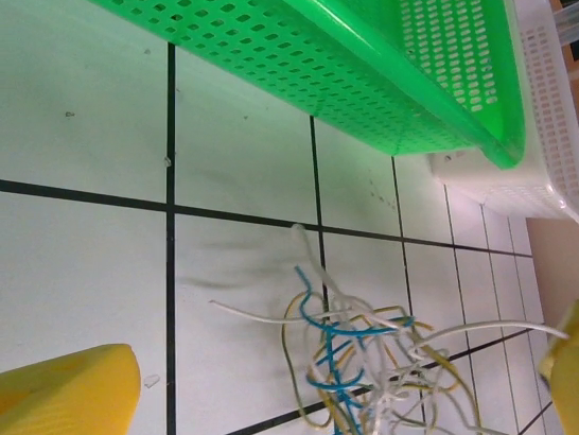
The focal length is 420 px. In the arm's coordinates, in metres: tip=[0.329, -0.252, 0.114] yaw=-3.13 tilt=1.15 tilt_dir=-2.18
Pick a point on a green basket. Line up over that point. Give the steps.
Green basket: pixel (392, 47)
Going straight down, the gripper lands at: (118, 369)
Gap right in the image ≈ 0.032 m
Gap up in the image ≈ 0.116 m
Image right, in the arm's axes = (cos(yaw), sin(yaw)) = (cos(-3.13), sin(-3.13)) = (-1.000, -0.012)
Image up, in the arm's axes = (-sin(yaw), cos(yaw)) = (0.012, -1.000)
Move = gap right × image right + gap up × image up = 0.032 × (-1.000, -0.012) + 0.116 × (0.012, -1.000) = (-0.031, -0.116) m
New position = tip + move = (0.329, -0.252) + (-0.031, -0.116) = (0.298, -0.368) m
Distance to move = √((-0.031)² + (-0.116)²) = 0.120 m
Lined up before moving (within 0.02 m)? 0.120 ≥ 0.02, so no
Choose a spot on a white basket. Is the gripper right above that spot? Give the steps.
White basket: pixel (549, 185)
Going straight down, the gripper lands at: (118, 369)
Gap right in the image ≈ 0.247 m
Gap up in the image ≈ 0.135 m
Image right, in the arm's axes = (cos(yaw), sin(yaw)) = (cos(-3.13), sin(-3.13)) = (-1.000, -0.012)
Image up, in the arm's axes = (-sin(yaw), cos(yaw)) = (0.012, -1.000)
Move = gap right × image right + gap up × image up = 0.247 × (-1.000, -0.012) + 0.135 × (0.012, -1.000) = (-0.245, -0.138) m
New position = tip + move = (0.329, -0.252) + (-0.245, -0.138) = (0.084, -0.390) m
Distance to move = √((-0.245)² + (-0.138)²) = 0.281 m
Lined up (within 0.02 m)? 0.281 ≥ 0.02, so no
